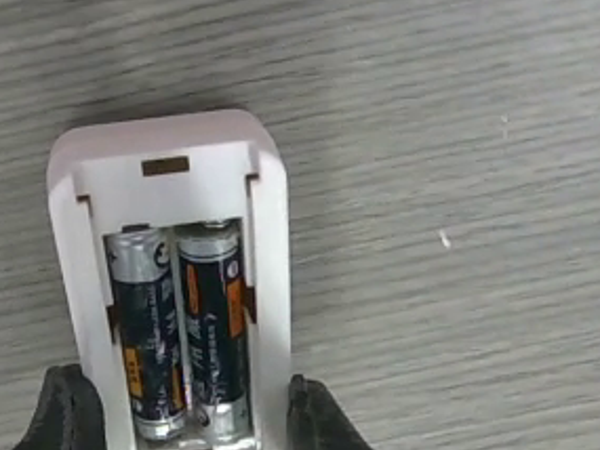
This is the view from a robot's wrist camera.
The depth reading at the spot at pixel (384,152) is 14.4 centimetres.
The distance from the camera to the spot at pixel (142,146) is 11.9 centimetres.
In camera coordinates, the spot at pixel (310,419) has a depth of 11.7 centimetres.
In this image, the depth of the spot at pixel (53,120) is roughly 13.4 centimetres.
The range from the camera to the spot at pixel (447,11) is 13.5 centimetres.
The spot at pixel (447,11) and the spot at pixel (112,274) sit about 6.6 centimetres from each other.
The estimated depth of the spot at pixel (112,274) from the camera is 12.6 centimetres.
